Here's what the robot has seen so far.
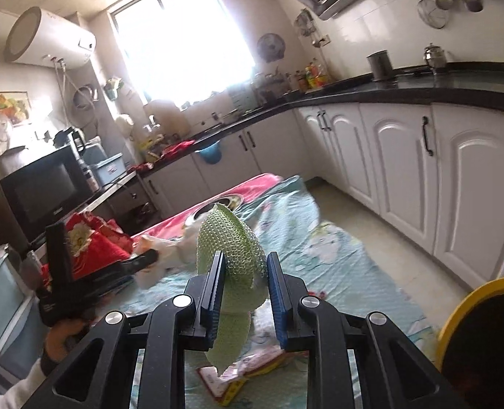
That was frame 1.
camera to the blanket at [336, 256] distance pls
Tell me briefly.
Somewhere near 13.7 in.
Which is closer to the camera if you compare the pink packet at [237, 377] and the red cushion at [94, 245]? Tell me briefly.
The pink packet is closest.
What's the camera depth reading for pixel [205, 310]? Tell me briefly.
Depth: 3.0 in.
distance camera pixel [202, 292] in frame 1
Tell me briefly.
It's roughly 3.4 in from the lens.
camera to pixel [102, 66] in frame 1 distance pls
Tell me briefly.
Close to 62.1 in.
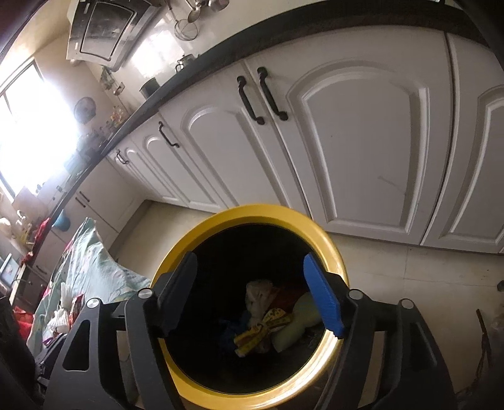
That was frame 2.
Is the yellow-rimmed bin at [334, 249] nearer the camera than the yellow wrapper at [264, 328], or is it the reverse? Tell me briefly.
The yellow-rimmed bin, it seems.
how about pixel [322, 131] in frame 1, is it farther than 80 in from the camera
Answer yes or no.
no
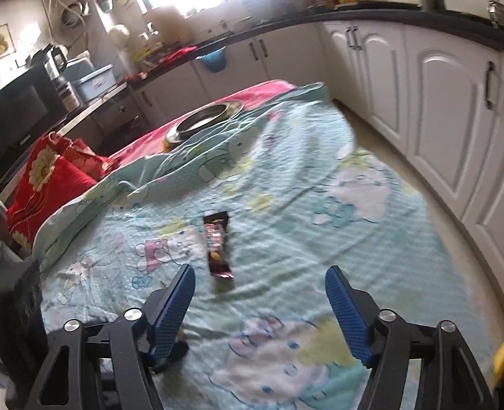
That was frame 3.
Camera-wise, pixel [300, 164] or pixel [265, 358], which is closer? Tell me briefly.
Pixel [265, 358] sits closer.
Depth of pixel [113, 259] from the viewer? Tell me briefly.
Roughly 11.0 in from the viewpoint.
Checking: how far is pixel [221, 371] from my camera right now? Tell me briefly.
About 5.8 in from the camera.
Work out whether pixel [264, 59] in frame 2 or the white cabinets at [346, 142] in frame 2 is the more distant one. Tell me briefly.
The white cabinets at [346, 142] in frame 2 lies farther out.
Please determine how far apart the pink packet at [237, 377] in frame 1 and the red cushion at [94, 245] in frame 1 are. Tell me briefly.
Around 23.7 in, point to point.
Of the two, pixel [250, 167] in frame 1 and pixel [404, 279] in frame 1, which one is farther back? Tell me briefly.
That's pixel [250, 167] in frame 1.
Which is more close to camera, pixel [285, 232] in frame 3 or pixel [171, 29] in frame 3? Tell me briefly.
The nearer one is pixel [285, 232] in frame 3.
